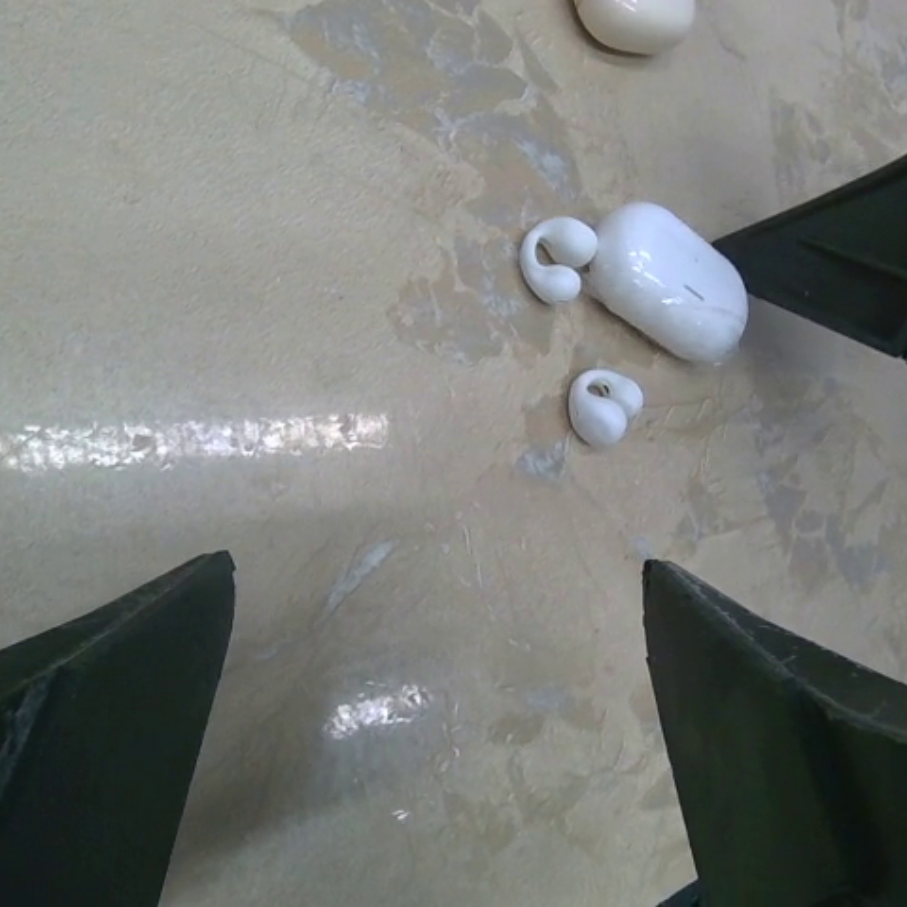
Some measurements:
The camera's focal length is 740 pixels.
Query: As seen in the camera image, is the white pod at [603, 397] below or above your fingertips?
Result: In the camera image, the white pod at [603, 397] is above the fingertips.
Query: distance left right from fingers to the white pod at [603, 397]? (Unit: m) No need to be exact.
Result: For the white pod at [603, 397]: 0.05 meters right.
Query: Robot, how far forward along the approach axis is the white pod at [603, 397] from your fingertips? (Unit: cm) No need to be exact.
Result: Around 9 centimeters to go.
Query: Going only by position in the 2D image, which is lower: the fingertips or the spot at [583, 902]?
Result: The spot at [583, 902] is lower in the 2D image.
